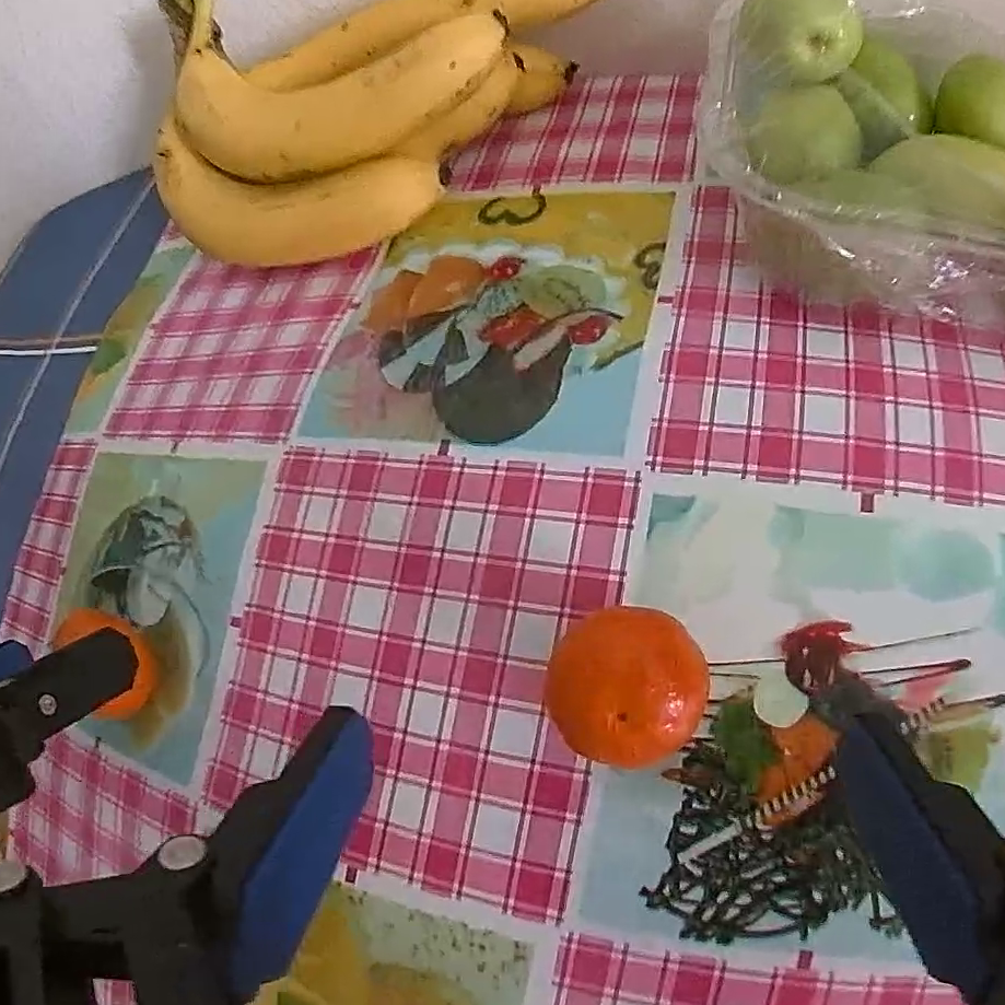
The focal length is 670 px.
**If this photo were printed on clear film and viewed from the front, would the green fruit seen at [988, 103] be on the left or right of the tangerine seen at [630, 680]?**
Right

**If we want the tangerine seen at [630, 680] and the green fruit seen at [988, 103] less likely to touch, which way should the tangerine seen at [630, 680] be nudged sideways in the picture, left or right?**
Left

